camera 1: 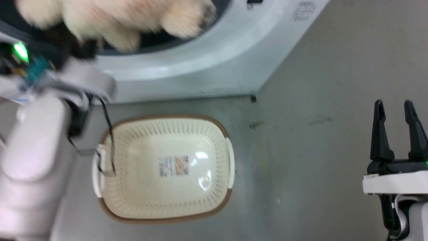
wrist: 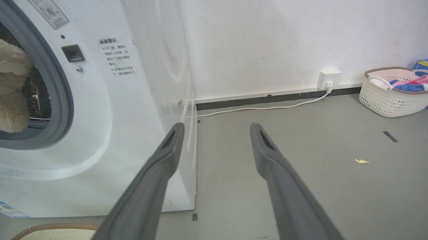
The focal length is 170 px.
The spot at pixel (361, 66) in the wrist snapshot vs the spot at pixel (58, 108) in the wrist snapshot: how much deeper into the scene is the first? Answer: 544 millimetres.
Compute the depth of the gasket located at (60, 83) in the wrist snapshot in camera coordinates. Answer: 241 millimetres.
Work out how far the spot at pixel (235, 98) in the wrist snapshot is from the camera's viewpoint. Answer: 874 millimetres.
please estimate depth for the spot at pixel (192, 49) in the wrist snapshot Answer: 731 millimetres.
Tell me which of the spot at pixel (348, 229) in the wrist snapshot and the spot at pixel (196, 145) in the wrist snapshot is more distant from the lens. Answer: The spot at pixel (196, 145) in the wrist snapshot.
